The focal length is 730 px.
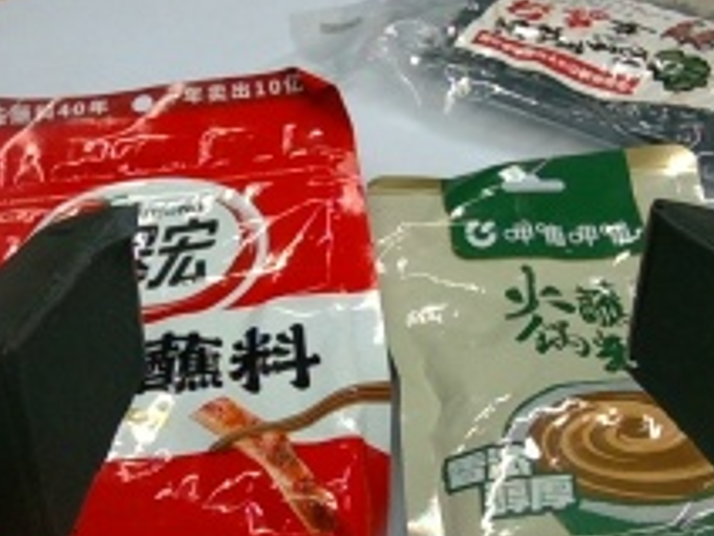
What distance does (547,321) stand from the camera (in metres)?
0.237

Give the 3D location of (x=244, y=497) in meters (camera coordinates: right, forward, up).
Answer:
(-0.028, 0.178, -0.056)

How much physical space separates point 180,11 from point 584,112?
0.234 metres

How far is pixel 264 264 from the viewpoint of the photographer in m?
0.246

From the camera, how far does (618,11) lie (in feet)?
1.242

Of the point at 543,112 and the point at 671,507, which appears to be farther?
the point at 543,112

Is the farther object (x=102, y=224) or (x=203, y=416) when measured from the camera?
(x=203, y=416)

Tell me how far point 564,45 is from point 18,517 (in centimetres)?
33.6

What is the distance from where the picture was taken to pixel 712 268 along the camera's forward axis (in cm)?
9.2

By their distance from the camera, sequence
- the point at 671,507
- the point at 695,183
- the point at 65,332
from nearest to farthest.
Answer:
the point at 65,332 → the point at 671,507 → the point at 695,183

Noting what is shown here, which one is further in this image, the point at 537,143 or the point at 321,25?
the point at 321,25

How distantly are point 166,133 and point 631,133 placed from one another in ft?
0.625

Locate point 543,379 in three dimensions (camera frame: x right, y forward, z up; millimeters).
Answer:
(54, 213, -32)

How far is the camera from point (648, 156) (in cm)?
29.2

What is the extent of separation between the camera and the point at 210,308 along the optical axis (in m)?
0.236

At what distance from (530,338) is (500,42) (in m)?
0.181

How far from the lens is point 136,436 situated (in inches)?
7.59

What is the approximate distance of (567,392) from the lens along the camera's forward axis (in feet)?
0.685

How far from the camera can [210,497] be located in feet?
0.584

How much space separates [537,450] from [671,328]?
4.05 inches

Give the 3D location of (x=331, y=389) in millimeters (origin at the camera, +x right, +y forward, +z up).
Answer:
(-7, 209, -35)

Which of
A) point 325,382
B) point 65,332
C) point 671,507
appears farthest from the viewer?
point 325,382

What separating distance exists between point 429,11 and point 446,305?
19.7 centimetres
